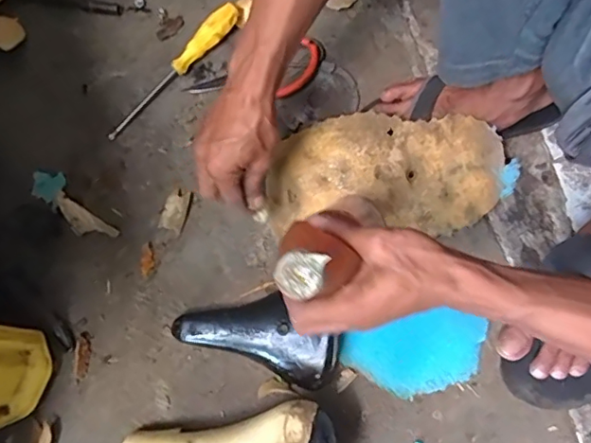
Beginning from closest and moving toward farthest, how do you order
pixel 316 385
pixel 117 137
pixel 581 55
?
pixel 581 55 → pixel 316 385 → pixel 117 137

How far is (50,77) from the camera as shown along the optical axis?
69.5 centimetres

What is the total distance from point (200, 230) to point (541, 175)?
41.1 centimetres

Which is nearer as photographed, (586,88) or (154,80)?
(586,88)

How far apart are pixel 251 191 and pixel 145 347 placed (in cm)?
21.8

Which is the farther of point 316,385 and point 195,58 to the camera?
point 195,58

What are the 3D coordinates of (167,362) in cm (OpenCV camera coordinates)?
(-14.5, 16.0, 60.1)

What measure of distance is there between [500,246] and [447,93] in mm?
186

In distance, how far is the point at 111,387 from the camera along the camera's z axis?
59.7 centimetres

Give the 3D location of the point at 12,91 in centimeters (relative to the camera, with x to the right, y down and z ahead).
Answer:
(-35.5, -16.3, 69.0)

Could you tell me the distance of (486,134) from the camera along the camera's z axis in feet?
1.885

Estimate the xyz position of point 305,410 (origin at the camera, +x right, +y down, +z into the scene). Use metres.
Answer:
(0.010, 0.186, 0.513)

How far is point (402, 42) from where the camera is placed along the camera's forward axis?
679mm

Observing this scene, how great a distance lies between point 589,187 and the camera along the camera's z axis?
60.5 centimetres

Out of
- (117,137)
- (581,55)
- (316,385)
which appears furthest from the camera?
(117,137)

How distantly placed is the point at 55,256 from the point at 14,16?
1.051 ft

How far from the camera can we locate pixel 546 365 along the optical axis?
1.803 ft

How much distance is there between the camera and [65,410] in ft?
1.946

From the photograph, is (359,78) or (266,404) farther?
(359,78)

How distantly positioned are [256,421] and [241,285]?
155 mm

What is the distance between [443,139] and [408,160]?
0.044 meters

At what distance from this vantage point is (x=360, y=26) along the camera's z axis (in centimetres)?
69.1

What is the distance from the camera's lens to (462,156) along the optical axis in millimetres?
582
